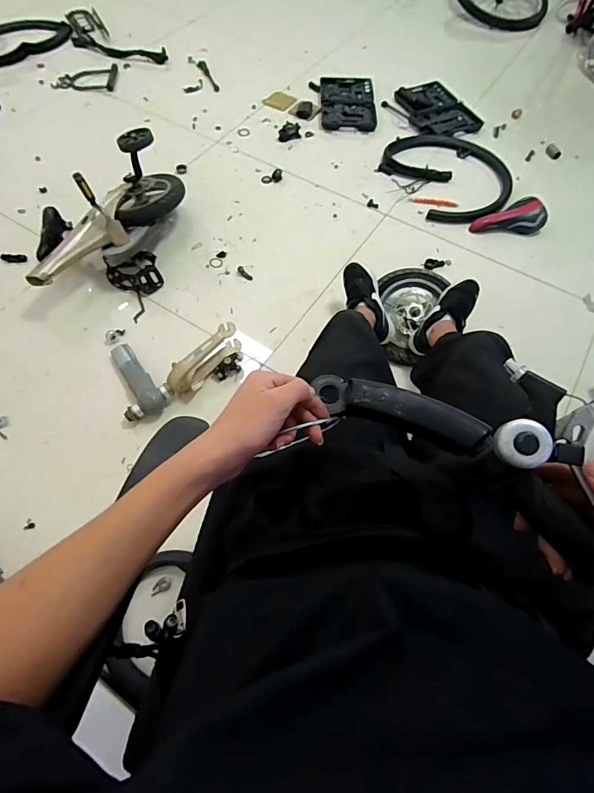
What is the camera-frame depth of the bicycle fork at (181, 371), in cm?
111.9
